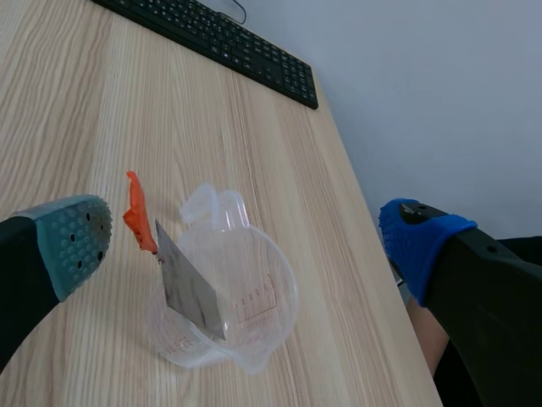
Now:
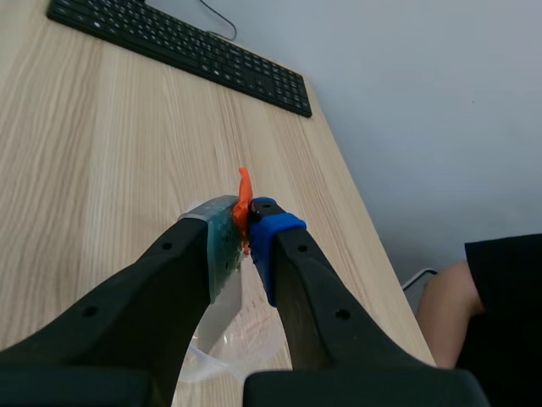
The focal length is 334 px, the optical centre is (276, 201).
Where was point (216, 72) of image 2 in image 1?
[225, 55]
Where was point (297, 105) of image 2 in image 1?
[304, 96]
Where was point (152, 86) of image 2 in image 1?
[161, 64]
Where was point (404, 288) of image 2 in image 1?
[398, 284]
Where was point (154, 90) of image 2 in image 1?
[163, 68]
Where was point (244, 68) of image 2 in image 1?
[253, 53]
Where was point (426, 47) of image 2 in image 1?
[437, 47]
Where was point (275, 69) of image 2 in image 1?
[284, 57]
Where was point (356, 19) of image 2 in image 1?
[370, 13]
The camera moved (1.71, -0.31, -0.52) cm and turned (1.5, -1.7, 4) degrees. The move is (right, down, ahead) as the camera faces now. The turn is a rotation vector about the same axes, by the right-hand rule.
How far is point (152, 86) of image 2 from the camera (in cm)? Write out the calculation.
In image 1: (161, 64)
Lens distortion: small
With the camera's turn undone = (161, 64) rotated by (-1.5, 1.7, -4) degrees = (164, 83)
Shift in x = 164 - 152 = 12 px
Pixels from centre = 164 - 276 = -112 px
Depth = (focal length · move right - pixels from centre · move ahead) / shift = (334 · 1.71 - (-112) · (-0.52)) / 12 = (571.14 - 58.24) / 12 = 512.9 / 12 = 42.7 cm
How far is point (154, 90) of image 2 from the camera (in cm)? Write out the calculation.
In image 1: (163, 68)
Lens distortion: small
With the camera's turn undone = (163, 68) rotated by (-1.5, 1.7, -4) degrees = (166, 87)
Shift in x = 166 - 154 = 12 px
Pixels from centre = 166 - 276 = -110 px
Depth = (focal length · move right - pixels from centre · move ahead) / shift = (334 · 1.71 - (-110) · (-0.52)) / 12 = (571.14 - 57.2) / 12 = 513.94 / 12 = 42.8 cm
